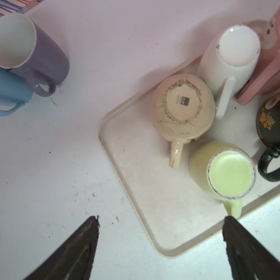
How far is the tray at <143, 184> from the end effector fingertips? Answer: About 8.2 inches straight-line.
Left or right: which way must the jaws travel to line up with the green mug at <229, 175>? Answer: Right, I think.
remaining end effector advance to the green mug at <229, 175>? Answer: Estimated 3.4 inches.
